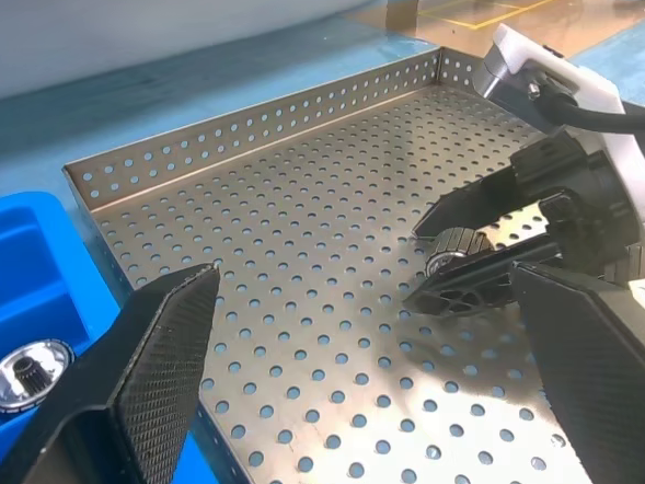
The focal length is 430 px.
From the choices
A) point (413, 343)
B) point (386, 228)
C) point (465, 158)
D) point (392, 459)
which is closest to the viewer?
point (392, 459)

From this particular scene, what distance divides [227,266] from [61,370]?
0.360 feet

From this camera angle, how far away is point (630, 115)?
0.153 m

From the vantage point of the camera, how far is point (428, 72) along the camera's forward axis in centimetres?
46.0

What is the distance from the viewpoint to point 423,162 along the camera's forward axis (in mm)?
358

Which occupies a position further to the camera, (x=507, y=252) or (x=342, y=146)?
(x=342, y=146)

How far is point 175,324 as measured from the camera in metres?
0.076

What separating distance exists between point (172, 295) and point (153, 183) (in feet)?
0.920

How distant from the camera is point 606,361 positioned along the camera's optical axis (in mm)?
69

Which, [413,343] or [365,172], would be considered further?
[365,172]

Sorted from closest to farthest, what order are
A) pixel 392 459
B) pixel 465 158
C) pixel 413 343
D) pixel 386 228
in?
1. pixel 392 459
2. pixel 413 343
3. pixel 386 228
4. pixel 465 158

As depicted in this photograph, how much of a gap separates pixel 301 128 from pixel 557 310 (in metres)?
0.338

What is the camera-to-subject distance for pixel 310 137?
1.281ft

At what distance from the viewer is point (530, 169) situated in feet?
0.633

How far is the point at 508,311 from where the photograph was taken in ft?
0.763

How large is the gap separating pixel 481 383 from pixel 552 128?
0.393ft

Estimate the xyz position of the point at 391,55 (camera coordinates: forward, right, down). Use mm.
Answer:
(577, 93, -251)

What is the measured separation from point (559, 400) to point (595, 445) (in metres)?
0.011

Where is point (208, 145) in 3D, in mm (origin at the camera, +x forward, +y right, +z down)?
(343, -90, -77)

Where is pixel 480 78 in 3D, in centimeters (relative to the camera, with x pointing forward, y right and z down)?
(18.1, 6.6, -6.9)

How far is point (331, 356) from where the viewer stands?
0.220 m

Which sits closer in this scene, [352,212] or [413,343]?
[413,343]

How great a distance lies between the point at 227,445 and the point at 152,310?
0.117 m
